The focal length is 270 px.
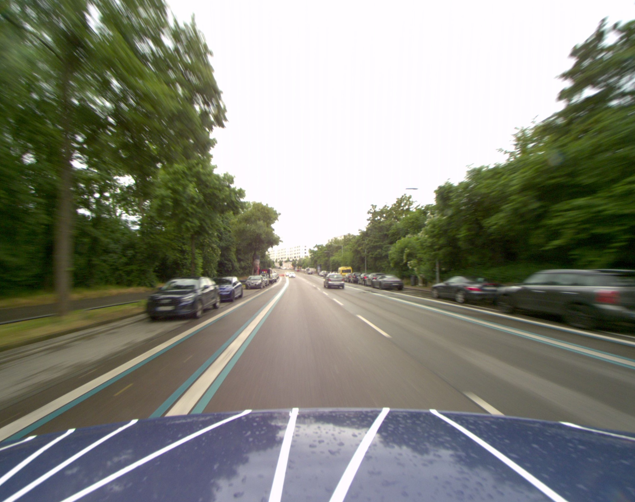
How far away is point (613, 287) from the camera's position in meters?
7.16

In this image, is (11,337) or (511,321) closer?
(11,337)

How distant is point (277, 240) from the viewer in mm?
42163

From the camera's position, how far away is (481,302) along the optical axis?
40.7 ft

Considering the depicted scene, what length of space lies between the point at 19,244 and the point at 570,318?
2024cm

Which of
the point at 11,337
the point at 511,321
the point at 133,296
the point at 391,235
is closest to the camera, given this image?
the point at 11,337

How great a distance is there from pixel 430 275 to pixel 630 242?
13357 millimetres

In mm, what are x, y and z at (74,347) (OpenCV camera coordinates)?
(-6002, 2363, 5954)

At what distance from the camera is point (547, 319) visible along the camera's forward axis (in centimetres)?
943

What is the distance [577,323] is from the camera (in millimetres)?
7510

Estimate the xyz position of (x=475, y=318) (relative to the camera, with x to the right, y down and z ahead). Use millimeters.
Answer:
(6813, 2987, 12128)

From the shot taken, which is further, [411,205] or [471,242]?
[411,205]

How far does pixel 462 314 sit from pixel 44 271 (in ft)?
68.5

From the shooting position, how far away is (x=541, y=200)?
45.8 ft

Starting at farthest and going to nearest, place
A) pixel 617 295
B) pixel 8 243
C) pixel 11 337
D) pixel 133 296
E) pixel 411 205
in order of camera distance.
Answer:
pixel 411 205 > pixel 133 296 > pixel 8 243 > pixel 617 295 > pixel 11 337

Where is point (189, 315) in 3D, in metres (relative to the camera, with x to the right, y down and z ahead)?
(-4.35, 2.18, 8.53)

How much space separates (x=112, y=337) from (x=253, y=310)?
5493 mm

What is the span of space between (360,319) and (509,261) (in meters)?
15.8

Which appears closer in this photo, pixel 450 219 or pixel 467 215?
pixel 467 215

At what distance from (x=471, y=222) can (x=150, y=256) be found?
23749 millimetres

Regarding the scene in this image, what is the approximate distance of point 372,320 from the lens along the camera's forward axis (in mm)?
8821

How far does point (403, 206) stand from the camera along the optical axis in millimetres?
44529

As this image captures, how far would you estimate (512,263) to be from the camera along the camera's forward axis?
1676 centimetres
